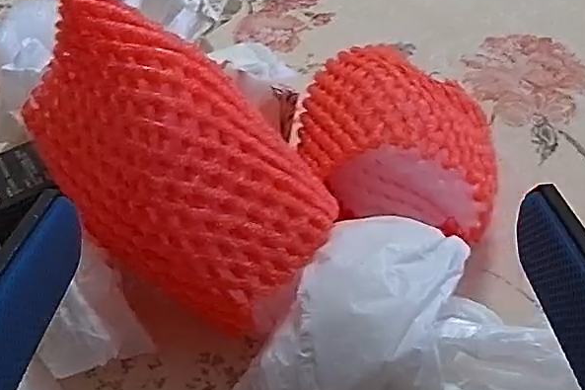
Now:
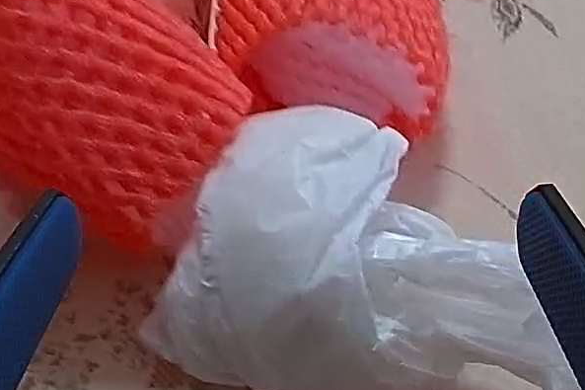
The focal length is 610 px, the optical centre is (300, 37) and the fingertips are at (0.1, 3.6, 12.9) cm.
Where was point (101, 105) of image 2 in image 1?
[221, 206]
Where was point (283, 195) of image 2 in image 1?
[373, 285]
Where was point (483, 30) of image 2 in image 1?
[524, 153]
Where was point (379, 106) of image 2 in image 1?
[437, 218]
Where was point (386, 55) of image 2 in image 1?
[448, 176]
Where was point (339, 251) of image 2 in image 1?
[418, 330]
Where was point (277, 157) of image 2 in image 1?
[368, 256]
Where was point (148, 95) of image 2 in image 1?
[260, 200]
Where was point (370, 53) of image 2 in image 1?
[435, 174]
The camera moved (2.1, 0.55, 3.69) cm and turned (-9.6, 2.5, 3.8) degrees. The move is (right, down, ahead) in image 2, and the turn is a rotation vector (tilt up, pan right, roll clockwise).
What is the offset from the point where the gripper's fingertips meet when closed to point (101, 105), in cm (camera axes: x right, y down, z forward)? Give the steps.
In image 1: (221, 206)
Lens distortion: small
Corrected for the turn = (221, 206) rotated by (9.6, -2.5, -3.8) degrees = (204, 106)
Shift in x = 204 - 101 = 103 px
Pixels from centre = 204 - 300 = -96 px
Depth = (focal length × move right - pixels from centre × move ahead) / shift = (610 × 2.1 - (-96) × 3.69) / 103 = (1281 - (-354.24)) / 103 = 1635.24 / 103 = 15.9 cm
Right of the camera ≈ -5.4 cm
Down from the camera ≈ 1.8 cm
Offset = (right, down, depth) - fingertips = (-5.4, 1.8, 15.9) - (0.1, 3.6, 12.9) = (-5.5, -1.8, 3.0) cm
Would the fingertips close on that exact spot? no
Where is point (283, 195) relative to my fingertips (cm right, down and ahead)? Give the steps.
In image 1: (373, 285)
Lens distortion: too large to triangulate
Depth by eye ≈ 13.6 cm
Right of the camera = (x - centre x) × depth / focal length = (283 - 300) × 13.6 / 610 = -0.4 cm
Down from the camera = (y - centre y) × depth / focal length = (195 - 37) × 13.6 / 610 = 3.5 cm
Offset = (right, down, depth) - fingertips = (-0.4, 3.5, 13.6) - (0.1, 3.6, 12.9) = (-0.5, -0.1, 0.7) cm
Would the fingertips close on that exact spot? maybe
